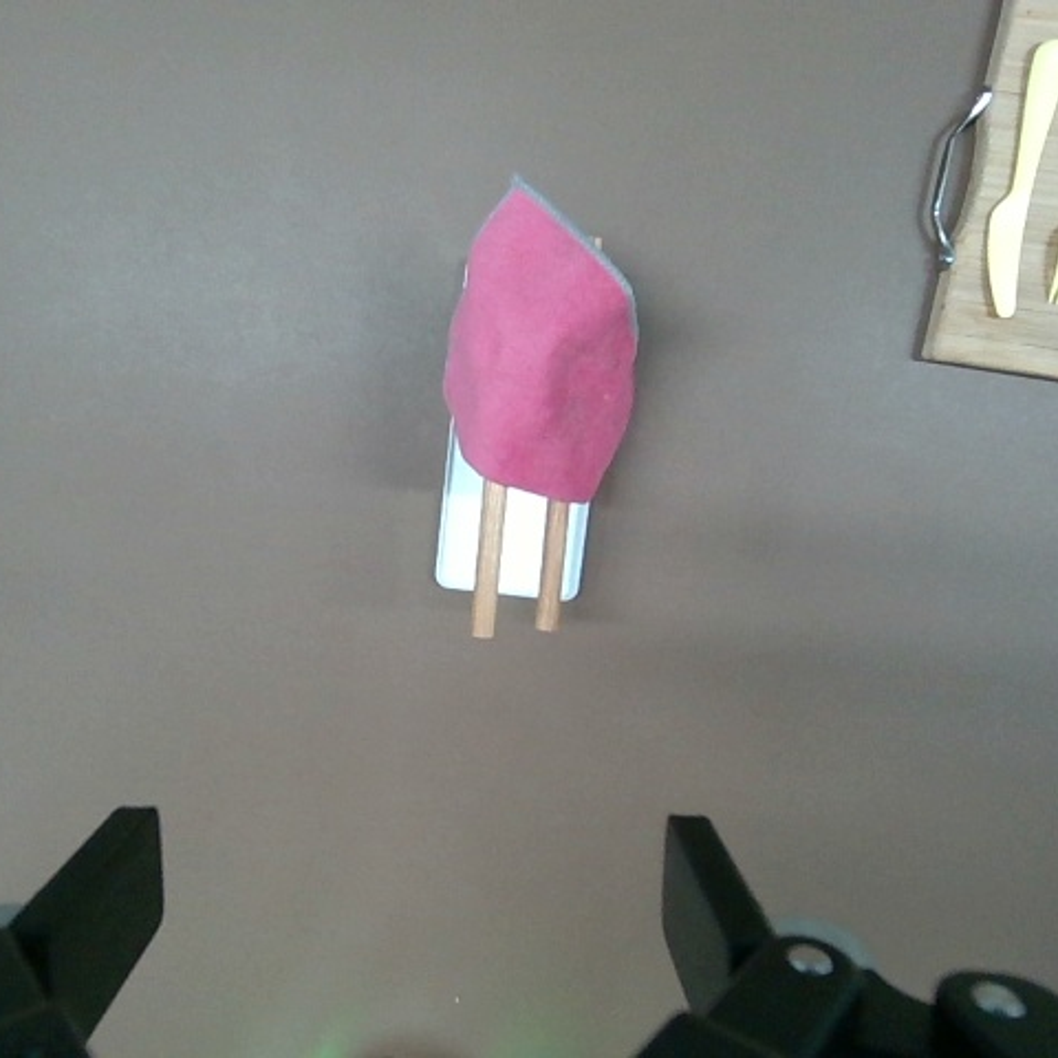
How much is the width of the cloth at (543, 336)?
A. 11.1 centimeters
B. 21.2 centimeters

A. 11.1 centimeters

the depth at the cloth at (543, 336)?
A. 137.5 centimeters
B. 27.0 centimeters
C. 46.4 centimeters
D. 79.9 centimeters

C. 46.4 centimeters

